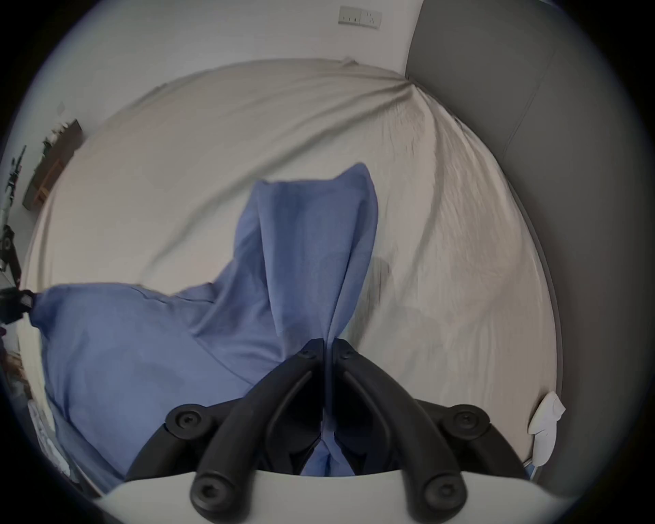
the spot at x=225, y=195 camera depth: 17.9cm
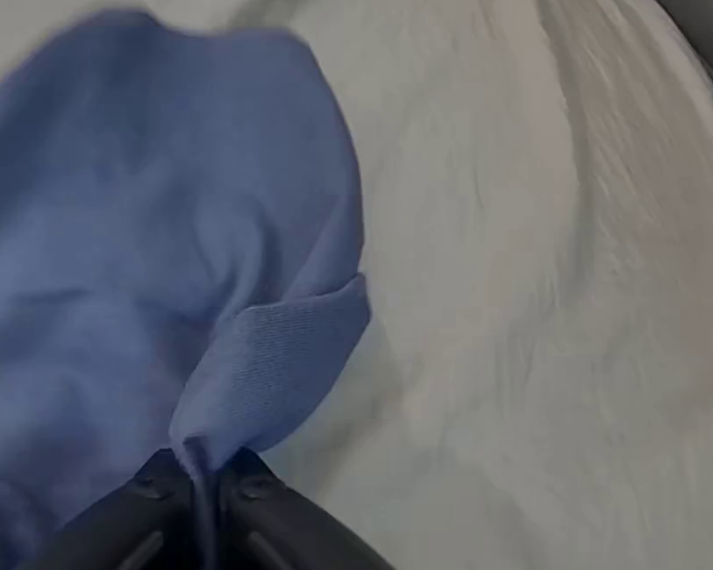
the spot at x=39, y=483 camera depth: 10.2cm
